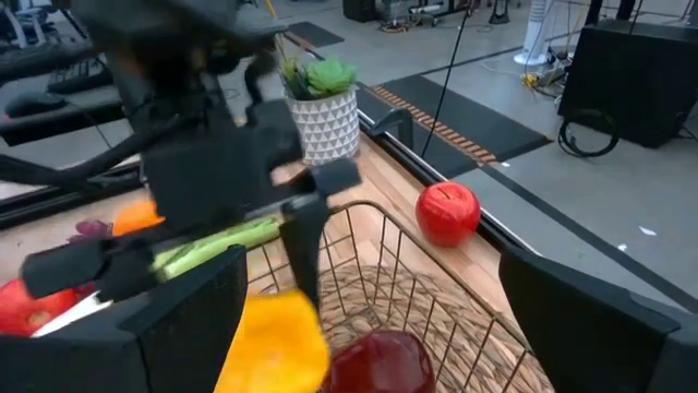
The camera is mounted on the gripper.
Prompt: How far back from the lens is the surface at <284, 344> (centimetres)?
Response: 19.5 centimetres.

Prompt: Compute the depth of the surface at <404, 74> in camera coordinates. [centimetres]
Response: 316.6 centimetres.

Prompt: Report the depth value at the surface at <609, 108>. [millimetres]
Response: 2010 millimetres.

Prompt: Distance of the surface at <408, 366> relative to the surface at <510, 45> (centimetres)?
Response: 409.1 centimetres.

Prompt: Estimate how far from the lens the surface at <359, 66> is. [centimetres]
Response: 342.6 centimetres.

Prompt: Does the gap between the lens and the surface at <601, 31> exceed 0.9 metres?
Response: Yes.

